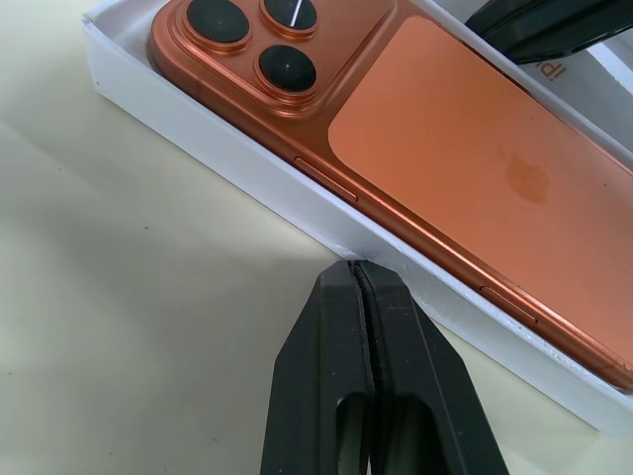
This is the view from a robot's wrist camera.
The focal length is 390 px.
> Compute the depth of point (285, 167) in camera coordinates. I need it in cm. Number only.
8.5
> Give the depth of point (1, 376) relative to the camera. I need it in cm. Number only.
7.6
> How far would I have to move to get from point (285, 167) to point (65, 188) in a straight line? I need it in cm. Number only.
5.3
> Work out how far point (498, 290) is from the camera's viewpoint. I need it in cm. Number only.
8.8
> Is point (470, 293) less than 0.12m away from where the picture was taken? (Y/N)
Y
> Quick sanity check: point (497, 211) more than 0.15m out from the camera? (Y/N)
N
